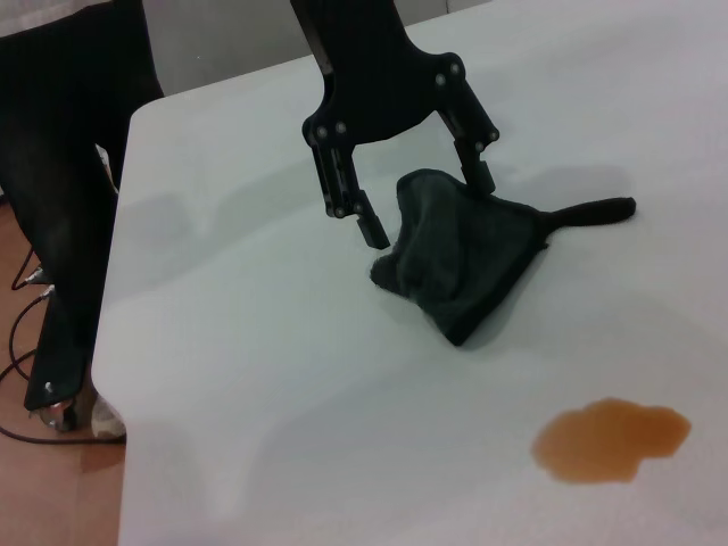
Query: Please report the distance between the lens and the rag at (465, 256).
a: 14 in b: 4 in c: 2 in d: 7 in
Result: a
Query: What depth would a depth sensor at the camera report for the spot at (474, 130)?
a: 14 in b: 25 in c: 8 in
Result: a
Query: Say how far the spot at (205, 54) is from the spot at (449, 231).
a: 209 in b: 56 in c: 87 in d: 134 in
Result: b
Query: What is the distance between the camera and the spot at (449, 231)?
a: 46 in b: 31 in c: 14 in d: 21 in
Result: c
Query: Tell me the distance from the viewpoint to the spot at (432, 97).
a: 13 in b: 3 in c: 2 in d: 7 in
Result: a
